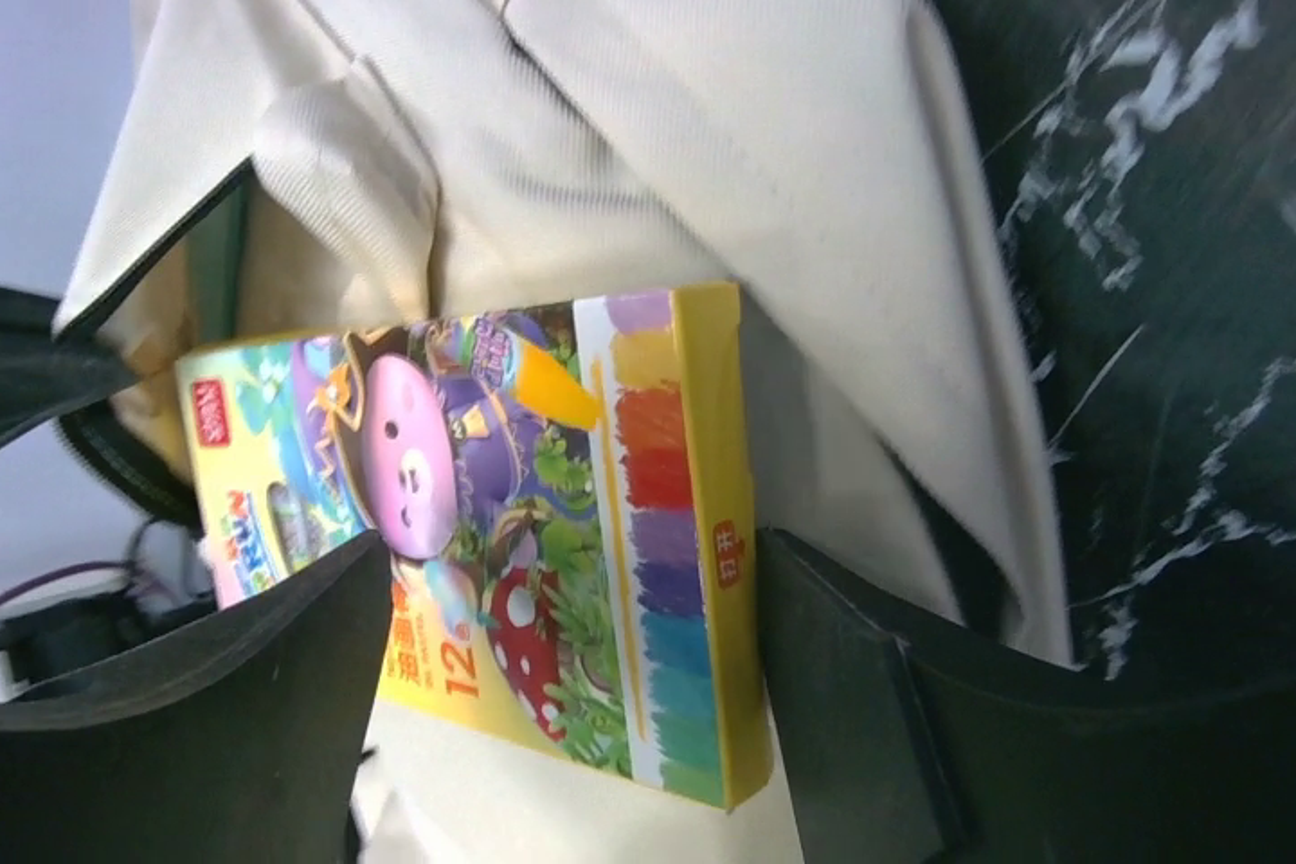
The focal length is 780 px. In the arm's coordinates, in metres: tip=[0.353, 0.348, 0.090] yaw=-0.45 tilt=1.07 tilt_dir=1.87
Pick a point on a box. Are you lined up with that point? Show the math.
Box: pixel (521, 436)
Going straight down, the gripper lands at: (541, 532)
Gap right in the image ≈ 0.002 m
Gap up in the image ≈ 0.020 m
Image right, in the arm's axes = (cos(yaw), sin(yaw)) = (cos(-0.45), sin(-0.45)) = (0.900, -0.435)
Image up, in the arm's axes = (-sin(yaw), cos(yaw)) = (0.435, 0.900)
Move = gap right * image right + gap up * image up = 0.002 * (0.900, -0.435) + 0.020 * (0.435, 0.900) = (0.010, 0.017) m
New position = tip + move = (0.353, 0.348) + (0.010, 0.017) = (0.363, 0.365) m
Length of the move = sqrt(0.010^2 + 0.017^2) = 0.01972 m
Lined up (within 0.02 m)? 0.01972 < 0.02, so yes
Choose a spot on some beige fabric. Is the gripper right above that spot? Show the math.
Beige fabric: pixel (726, 135)
Going straight down, the gripper lands at: (541, 532)
Gap right in the image ≈ 0.025 m
Gap up in the image ≈ 0.071 m
Image right, in the arm's axes = (cos(yaw), sin(yaw)) = (cos(-0.45), sin(-0.45)) = (0.900, -0.435)
Image up, in the arm's axes = (-sin(yaw), cos(yaw)) = (0.435, 0.900)
Move = gap right * image right + gap up * image up = 0.025 * (0.900, -0.435) + 0.071 * (0.435, 0.900) = (0.053, 0.053) m
New position = tip + move = (0.353, 0.348) + (0.053, 0.053) = (0.406, 0.401) m
Length of the move = sqrt(0.053^2 + 0.053^2) = 0.075 m
Lined up (within 0.02 m)? 0.075 >= 0.02, so no
